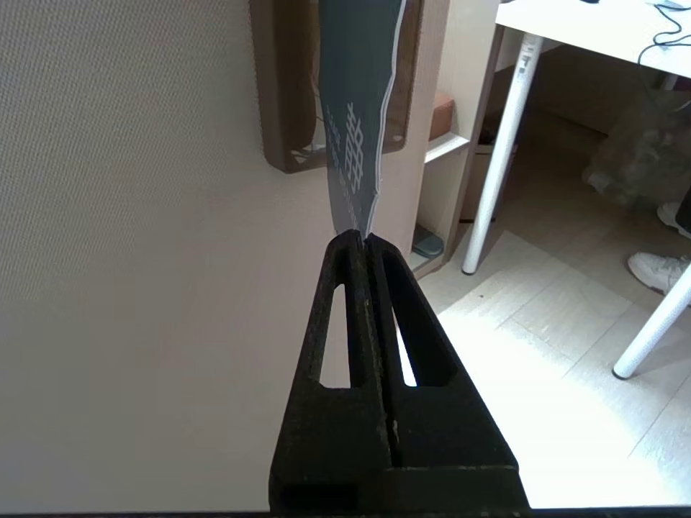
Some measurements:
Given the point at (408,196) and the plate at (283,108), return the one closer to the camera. plate at (283,108)
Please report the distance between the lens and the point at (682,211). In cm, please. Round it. 127
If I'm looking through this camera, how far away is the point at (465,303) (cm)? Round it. 134
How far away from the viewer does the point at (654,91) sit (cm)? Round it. 152
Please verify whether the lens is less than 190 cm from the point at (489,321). Yes.
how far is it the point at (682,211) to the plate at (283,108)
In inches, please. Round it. 55
